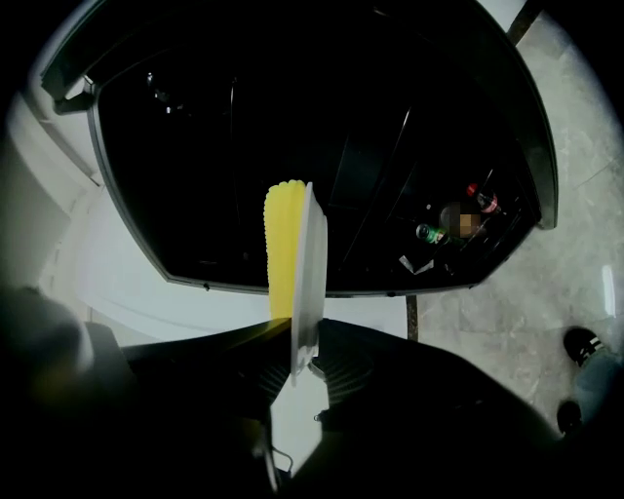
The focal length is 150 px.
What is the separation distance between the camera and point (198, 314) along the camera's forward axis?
55.1 centimetres

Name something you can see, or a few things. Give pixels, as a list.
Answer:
- matt yellow corn cob [282, 245]

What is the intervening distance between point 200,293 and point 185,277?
1.524ft

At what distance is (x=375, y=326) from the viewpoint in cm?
68.6

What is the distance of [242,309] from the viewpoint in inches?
23.64

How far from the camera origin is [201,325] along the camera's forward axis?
541mm

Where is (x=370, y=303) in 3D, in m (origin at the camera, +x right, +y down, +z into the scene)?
(0.312, 0.287, 0.719)

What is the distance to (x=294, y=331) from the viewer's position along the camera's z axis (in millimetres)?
92

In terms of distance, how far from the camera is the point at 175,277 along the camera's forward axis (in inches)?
9.09

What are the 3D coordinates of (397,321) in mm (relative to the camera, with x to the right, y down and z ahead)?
(483, 407, 715)

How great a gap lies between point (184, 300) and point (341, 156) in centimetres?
86.5

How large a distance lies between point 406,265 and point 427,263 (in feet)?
0.203

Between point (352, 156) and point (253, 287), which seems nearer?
point (253, 287)

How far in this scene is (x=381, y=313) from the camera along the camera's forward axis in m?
0.713

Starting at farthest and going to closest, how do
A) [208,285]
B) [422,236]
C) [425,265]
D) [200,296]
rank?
1. [200,296]
2. [422,236]
3. [425,265]
4. [208,285]

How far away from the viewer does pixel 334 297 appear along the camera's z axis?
29.6 centimetres

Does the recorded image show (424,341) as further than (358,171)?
Yes

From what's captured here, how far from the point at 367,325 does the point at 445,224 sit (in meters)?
0.588
